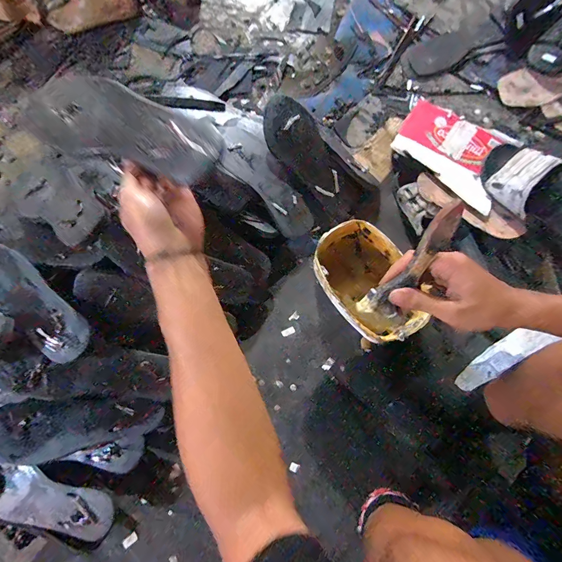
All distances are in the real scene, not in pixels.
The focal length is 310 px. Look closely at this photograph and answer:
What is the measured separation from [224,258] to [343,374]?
0.293 metres

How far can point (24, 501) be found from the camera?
44.0cm

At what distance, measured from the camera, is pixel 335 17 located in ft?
2.385

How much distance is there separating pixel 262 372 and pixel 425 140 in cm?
57.1

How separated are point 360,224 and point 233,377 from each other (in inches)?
12.93

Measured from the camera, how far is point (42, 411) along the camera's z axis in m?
0.452

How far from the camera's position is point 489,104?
26.48 inches

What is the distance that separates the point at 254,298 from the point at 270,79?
20.02 inches

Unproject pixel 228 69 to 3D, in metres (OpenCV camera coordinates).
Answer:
(-0.121, -0.484, 0.714)

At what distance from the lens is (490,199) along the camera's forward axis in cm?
60.3

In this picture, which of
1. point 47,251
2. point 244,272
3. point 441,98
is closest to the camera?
point 47,251

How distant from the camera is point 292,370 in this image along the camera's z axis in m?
0.551

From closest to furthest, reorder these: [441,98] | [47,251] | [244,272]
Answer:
1. [47,251]
2. [244,272]
3. [441,98]

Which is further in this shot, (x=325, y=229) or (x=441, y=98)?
(x=441, y=98)

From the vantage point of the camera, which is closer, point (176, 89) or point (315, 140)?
point (315, 140)

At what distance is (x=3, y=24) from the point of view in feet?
2.456

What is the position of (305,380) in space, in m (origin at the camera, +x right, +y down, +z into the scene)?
(0.043, 0.174, 0.547)

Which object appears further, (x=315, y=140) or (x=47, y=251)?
(x=315, y=140)

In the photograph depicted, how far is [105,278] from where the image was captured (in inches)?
18.21

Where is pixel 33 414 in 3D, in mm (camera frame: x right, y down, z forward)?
(-357, 193, 450)

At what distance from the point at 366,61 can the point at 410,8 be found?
0.571 ft

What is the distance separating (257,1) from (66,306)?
2.658 feet

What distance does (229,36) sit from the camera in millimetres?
739
